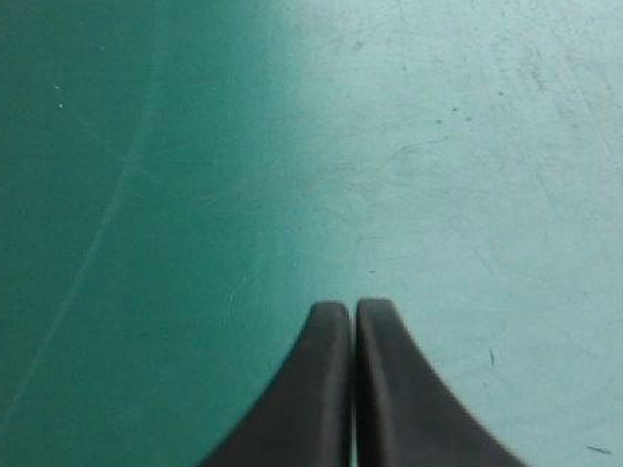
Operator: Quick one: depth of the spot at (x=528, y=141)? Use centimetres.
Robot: Close to 35.1 cm.
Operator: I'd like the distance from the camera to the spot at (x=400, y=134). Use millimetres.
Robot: Close to 355 mm.
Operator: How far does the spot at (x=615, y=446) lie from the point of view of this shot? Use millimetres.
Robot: Maybe 268 mm.
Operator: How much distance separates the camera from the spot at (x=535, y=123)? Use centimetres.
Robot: 35.8 cm or so.
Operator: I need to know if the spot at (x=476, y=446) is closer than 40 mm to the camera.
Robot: Nope
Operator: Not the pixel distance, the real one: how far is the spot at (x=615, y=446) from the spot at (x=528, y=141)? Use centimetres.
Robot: About 14.9 cm.
